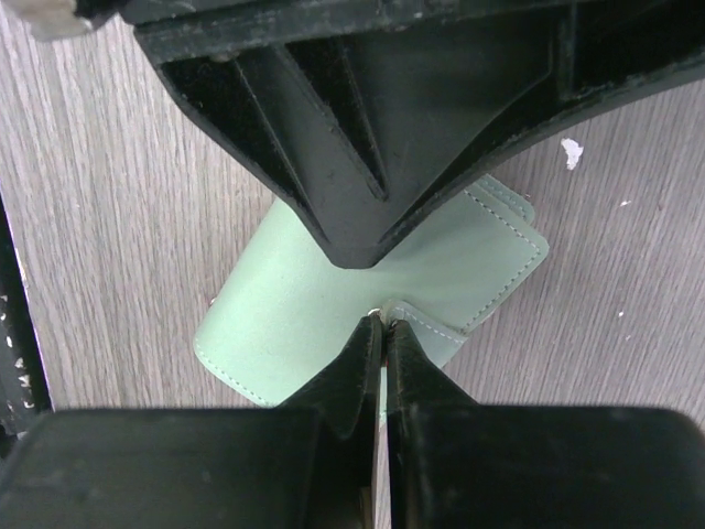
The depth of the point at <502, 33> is 7.1 cm.
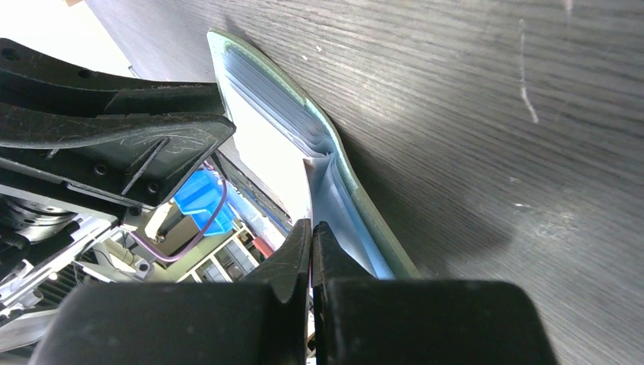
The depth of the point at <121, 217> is 19.9 cm.
